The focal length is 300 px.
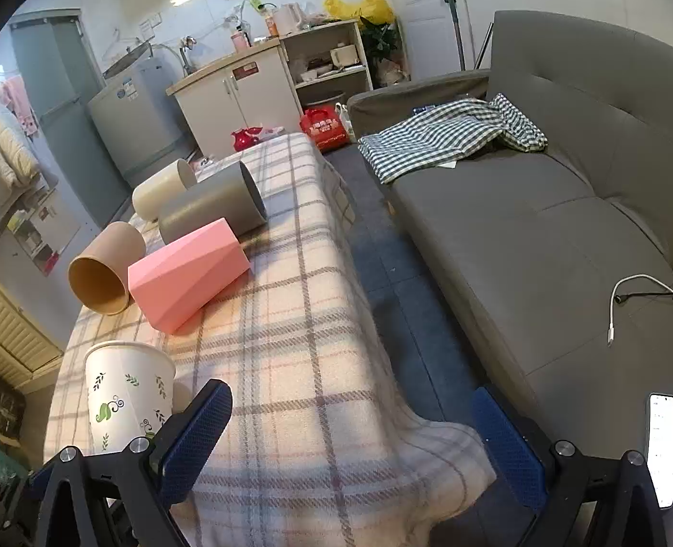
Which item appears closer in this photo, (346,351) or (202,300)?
(346,351)

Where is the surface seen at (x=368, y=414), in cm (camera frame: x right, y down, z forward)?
(1.6, 7.4, 14.1)

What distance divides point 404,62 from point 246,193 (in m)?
2.114

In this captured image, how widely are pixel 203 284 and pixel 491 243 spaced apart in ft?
1.512

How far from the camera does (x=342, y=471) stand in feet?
0.402

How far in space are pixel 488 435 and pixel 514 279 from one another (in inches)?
15.87

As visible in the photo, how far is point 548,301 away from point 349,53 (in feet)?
6.373

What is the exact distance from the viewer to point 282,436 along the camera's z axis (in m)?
0.143

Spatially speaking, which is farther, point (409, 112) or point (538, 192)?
point (409, 112)

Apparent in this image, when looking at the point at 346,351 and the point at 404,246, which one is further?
the point at 404,246

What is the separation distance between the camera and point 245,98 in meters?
1.542

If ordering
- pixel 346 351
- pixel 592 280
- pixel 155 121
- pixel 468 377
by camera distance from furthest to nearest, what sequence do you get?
pixel 155 121 → pixel 468 377 → pixel 592 280 → pixel 346 351

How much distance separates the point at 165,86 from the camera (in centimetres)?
145.0

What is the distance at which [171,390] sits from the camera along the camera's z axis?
0.164 meters

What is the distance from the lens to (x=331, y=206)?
0.314 m

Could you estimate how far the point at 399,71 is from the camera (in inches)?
69.25

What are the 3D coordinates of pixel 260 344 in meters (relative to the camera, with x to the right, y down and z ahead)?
(-0.053, 0.048, 0.193)

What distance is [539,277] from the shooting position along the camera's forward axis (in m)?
0.396

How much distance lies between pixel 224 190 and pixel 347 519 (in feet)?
0.871

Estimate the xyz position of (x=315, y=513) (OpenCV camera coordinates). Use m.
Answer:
(-0.012, 0.117, 0.109)

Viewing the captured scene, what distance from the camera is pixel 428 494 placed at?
0.128 meters

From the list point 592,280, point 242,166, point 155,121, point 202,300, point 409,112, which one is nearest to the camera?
point 202,300

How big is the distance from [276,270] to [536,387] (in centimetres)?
34.2
